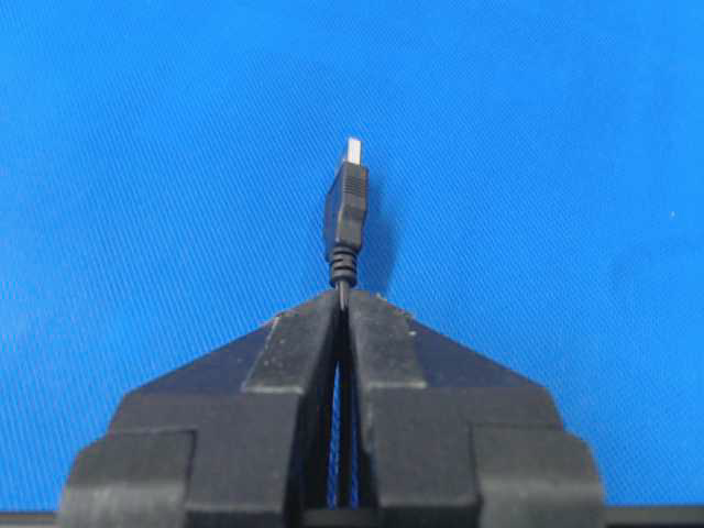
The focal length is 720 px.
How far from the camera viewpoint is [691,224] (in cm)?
21.0

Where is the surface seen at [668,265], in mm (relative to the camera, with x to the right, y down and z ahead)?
(90, -2, 201)

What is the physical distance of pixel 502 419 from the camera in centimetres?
8.7

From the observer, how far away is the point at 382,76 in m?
0.235

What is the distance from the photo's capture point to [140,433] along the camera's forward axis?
0.084m

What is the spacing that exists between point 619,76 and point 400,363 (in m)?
0.180

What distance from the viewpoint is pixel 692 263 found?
20.3 cm

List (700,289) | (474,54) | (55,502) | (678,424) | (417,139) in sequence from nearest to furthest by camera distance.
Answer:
(55,502) → (678,424) → (700,289) → (417,139) → (474,54)

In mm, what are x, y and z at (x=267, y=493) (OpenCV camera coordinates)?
(-9, 25, 81)

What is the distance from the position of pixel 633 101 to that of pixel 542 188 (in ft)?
0.179

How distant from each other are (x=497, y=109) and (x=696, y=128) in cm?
6.6

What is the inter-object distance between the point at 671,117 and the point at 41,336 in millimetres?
203

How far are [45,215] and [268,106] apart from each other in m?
0.074

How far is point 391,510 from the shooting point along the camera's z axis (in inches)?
2.93

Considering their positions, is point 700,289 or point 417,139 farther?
point 417,139

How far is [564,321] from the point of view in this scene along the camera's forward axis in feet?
0.619

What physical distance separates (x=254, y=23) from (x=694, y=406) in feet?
0.592

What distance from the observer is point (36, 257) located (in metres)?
0.187

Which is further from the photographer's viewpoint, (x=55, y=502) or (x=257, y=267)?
(x=257, y=267)

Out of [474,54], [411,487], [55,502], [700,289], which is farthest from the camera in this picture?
[474,54]

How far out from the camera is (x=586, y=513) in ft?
0.254

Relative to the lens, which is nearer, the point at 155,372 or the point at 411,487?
the point at 411,487

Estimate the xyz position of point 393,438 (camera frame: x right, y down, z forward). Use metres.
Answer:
(0.005, 0.020, 0.085)
